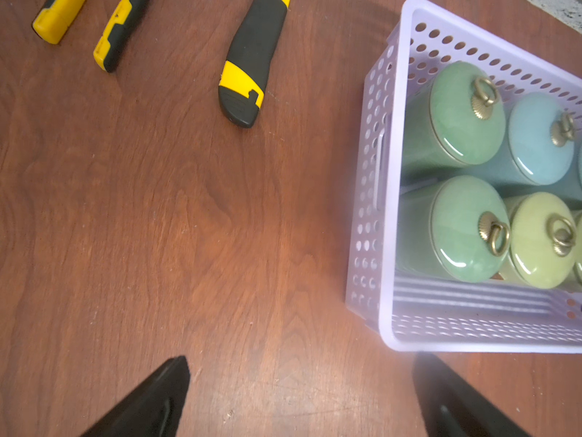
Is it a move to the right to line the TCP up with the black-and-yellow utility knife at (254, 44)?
no
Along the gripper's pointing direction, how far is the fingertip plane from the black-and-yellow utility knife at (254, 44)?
0.200 m
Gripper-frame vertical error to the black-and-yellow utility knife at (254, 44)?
0.122 m up
